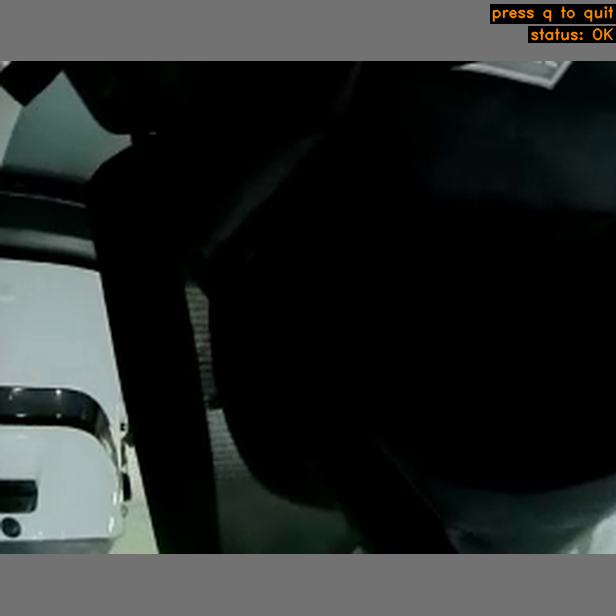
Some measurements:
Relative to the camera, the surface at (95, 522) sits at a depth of 87.3cm.
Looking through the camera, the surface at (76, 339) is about 93.9cm away.
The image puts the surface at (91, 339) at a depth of 96.2cm.
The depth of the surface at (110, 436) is 96.1cm.
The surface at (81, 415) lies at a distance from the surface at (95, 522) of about 28.8cm.
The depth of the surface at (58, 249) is 93.8cm.
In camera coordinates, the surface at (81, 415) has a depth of 90.5cm.
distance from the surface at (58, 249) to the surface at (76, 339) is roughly 25.7cm
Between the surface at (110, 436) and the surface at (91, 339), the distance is 27.1cm.
